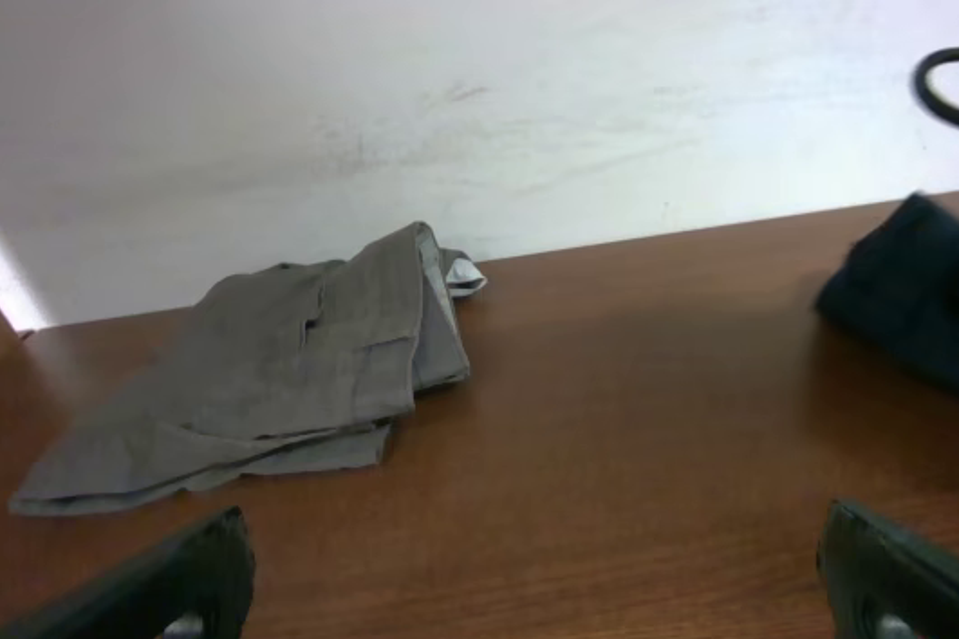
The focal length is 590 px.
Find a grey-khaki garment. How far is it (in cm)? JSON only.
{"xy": [304, 354], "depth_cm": 42.8}
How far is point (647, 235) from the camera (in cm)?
62.6
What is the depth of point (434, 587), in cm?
28.7
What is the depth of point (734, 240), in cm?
58.3
